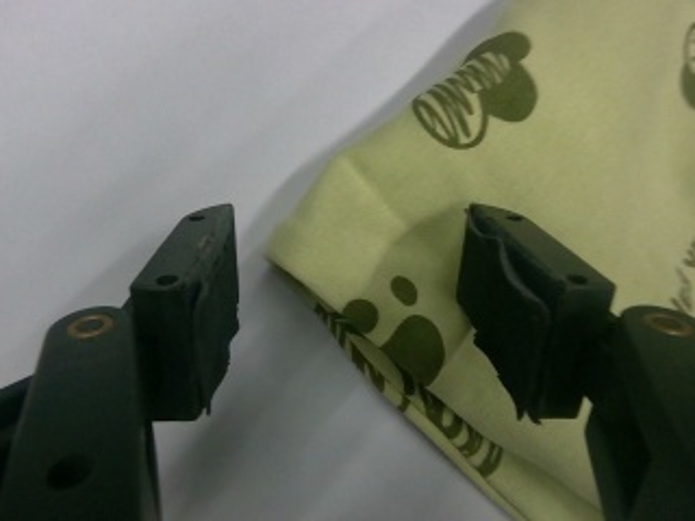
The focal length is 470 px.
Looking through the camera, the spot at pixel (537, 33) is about 113mm away.
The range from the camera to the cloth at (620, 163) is 114mm.
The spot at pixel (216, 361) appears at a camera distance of 83mm.
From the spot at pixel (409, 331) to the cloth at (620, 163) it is 65mm.
